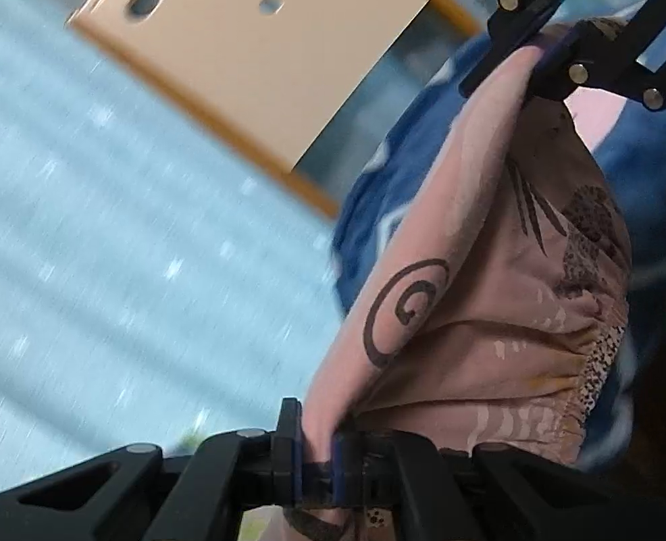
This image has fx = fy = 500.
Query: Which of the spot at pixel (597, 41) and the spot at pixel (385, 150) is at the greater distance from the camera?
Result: the spot at pixel (385, 150)
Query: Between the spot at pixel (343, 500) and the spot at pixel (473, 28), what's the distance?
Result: about 714 millimetres
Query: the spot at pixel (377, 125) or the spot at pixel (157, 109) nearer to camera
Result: the spot at pixel (157, 109)
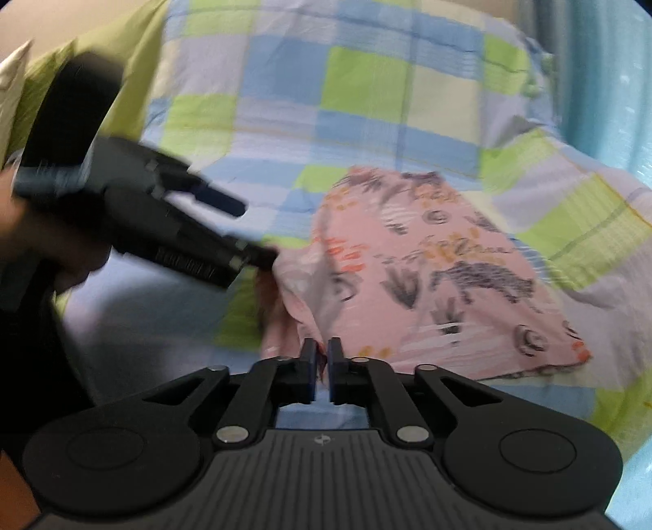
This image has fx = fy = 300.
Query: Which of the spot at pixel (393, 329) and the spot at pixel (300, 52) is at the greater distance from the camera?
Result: the spot at pixel (300, 52)
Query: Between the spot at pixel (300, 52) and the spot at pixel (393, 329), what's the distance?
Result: about 567 millimetres
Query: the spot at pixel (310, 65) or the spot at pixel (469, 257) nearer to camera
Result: the spot at pixel (469, 257)
